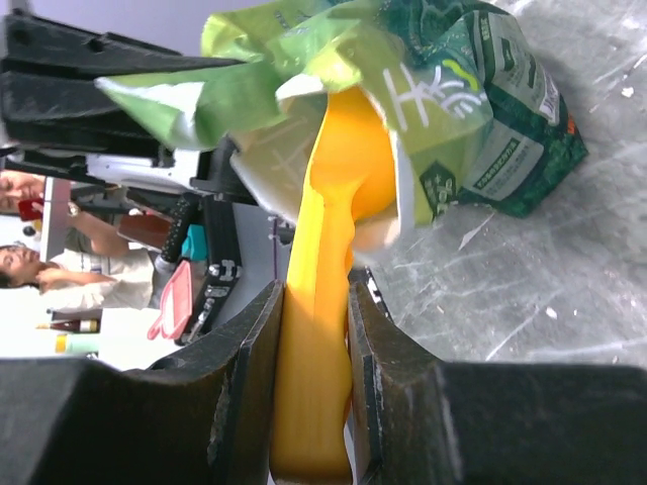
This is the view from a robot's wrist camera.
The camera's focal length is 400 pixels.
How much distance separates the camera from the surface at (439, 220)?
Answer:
35.2 centimetres
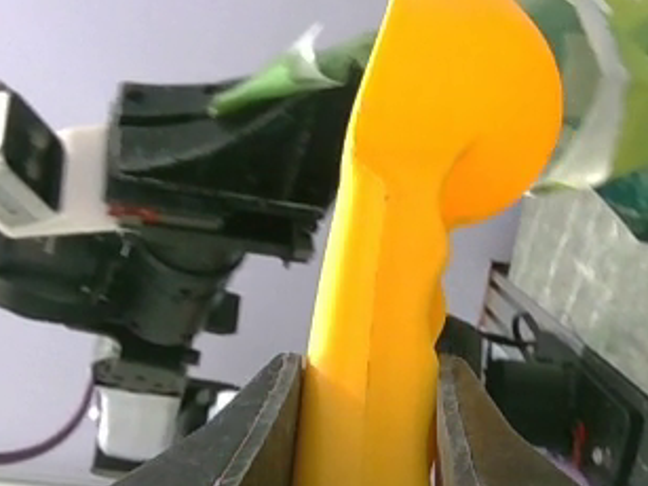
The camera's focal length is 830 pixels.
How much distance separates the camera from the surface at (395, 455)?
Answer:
11.9 centimetres
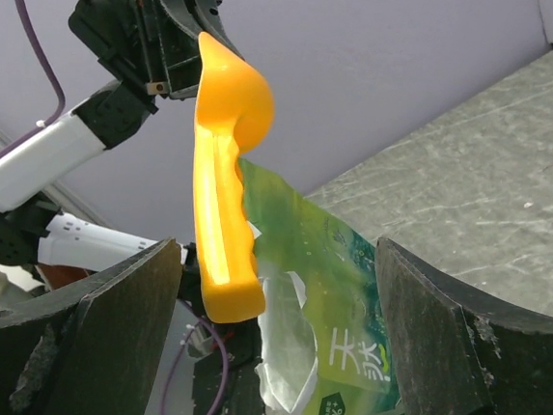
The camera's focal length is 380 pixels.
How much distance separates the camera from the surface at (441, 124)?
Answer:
74.5 centimetres
